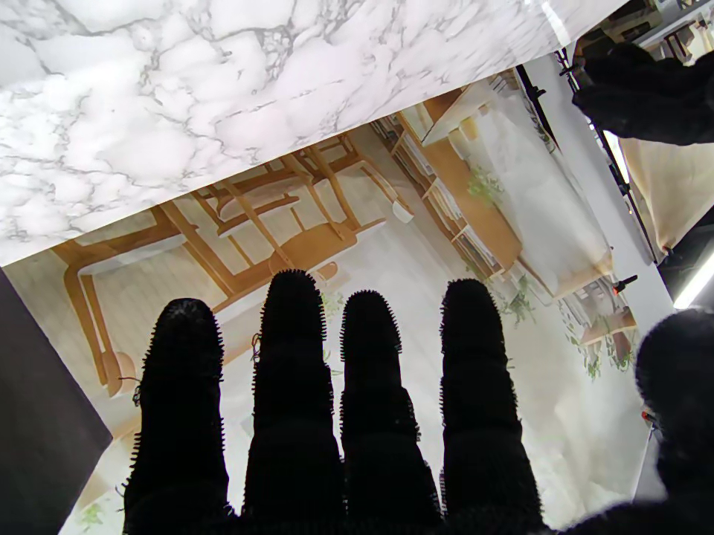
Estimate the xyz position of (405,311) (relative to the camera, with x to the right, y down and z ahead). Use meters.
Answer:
(0.086, 0.077, 0.701)

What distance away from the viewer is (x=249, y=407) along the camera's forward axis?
1.665 ft

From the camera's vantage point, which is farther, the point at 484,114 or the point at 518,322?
the point at 484,114

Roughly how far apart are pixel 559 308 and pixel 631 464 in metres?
0.449

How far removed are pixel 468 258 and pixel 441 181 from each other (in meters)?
0.197

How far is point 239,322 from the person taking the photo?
0.543 m

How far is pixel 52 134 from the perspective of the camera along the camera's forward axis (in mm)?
221

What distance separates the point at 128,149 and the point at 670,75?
35.1cm

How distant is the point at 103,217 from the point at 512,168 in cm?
103.4

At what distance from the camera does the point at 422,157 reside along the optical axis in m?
0.923

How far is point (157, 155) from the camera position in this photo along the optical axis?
0.309 metres

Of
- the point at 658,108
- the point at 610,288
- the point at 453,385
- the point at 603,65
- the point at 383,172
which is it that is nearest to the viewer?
the point at 453,385

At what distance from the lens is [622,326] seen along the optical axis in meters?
1.231

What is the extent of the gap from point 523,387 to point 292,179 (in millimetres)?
612

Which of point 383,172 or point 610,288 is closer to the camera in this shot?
point 383,172

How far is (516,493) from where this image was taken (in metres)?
0.089

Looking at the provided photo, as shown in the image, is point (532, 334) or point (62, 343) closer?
point (62, 343)

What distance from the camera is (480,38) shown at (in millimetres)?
446

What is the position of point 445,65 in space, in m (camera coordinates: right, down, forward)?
(0.105, -0.238, 0.473)

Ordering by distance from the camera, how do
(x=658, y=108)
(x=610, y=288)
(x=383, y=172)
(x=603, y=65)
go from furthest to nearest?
(x=610, y=288), (x=383, y=172), (x=603, y=65), (x=658, y=108)

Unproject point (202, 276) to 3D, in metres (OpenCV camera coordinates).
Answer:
(-0.199, 0.011, 0.541)

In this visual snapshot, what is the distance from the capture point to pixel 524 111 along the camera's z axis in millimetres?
1172

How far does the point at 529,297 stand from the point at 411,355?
16.57 inches
